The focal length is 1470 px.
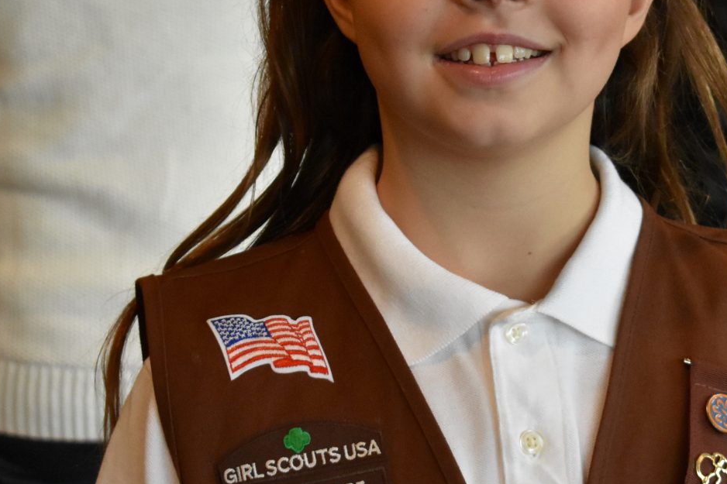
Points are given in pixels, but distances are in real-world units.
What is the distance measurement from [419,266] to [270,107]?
236 mm

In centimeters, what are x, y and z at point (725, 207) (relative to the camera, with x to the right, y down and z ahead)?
(35, -3, 140)

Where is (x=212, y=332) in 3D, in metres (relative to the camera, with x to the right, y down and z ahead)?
(-0.09, 0.05, 0.88)

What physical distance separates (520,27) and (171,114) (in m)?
0.47

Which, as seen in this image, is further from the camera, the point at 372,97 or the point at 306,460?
the point at 372,97

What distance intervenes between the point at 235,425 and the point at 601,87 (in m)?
0.30

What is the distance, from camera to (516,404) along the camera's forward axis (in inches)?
33.0

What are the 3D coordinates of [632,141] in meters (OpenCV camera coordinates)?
(0.20, -0.07, 1.07)

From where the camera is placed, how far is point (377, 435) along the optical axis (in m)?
0.84

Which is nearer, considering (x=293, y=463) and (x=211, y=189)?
(x=293, y=463)

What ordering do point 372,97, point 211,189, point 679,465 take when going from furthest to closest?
point 211,189 → point 372,97 → point 679,465

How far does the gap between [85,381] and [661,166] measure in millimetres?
515

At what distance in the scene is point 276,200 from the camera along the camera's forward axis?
104 cm

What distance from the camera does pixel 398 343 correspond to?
0.87 meters

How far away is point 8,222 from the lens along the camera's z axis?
1.25m

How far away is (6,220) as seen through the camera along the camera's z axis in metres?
1.25

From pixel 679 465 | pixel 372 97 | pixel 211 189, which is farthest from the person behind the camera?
pixel 211 189

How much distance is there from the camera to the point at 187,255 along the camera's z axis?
3.40 feet

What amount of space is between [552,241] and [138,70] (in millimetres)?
454

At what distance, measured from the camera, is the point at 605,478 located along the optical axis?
82 centimetres

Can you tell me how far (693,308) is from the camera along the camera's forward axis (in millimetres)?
879

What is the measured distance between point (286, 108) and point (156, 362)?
251 millimetres
